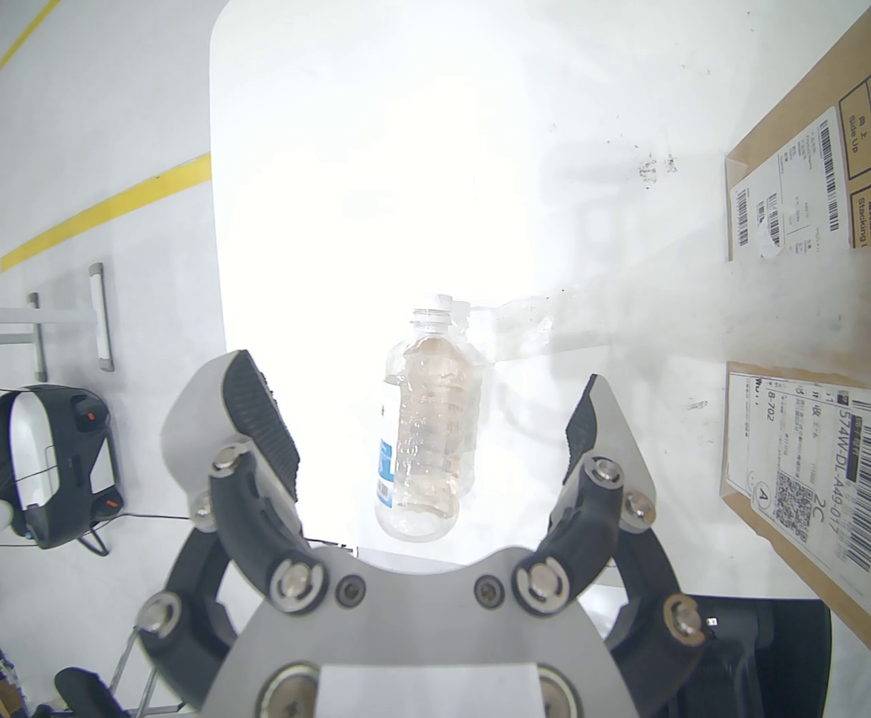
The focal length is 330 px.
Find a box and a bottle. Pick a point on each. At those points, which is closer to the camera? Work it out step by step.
Box: pixel (776, 479), depth ≈ 15.4 cm
Bottle: pixel (427, 370), depth ≈ 28.0 cm
Compare the depths: 15.4 < 28.0
Closer: box
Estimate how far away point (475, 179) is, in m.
0.254
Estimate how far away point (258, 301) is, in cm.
33.2
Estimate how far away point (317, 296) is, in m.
0.309
